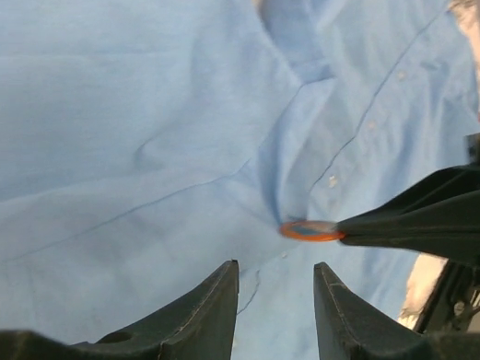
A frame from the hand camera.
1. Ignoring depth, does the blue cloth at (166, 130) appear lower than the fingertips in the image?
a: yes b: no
b
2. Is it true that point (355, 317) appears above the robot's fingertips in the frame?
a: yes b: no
b
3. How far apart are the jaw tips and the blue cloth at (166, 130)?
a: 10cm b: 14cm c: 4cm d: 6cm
b
